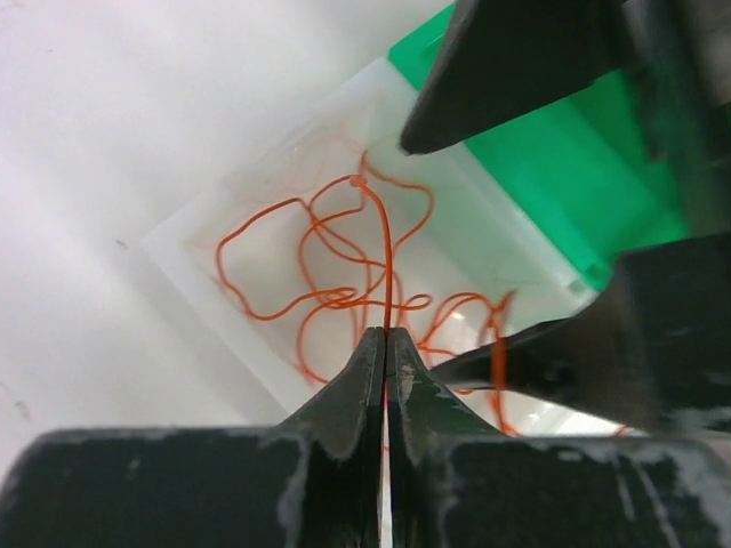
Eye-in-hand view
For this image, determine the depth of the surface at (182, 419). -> 24.6 centimeters.
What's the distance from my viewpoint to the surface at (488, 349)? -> 13.2 centimeters or so.
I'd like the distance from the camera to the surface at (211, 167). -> It's about 26.6 centimeters away.
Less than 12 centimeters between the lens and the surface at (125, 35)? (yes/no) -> no
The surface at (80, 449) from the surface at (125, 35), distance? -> My estimate is 29.8 centimeters.
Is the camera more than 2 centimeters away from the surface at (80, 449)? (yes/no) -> yes
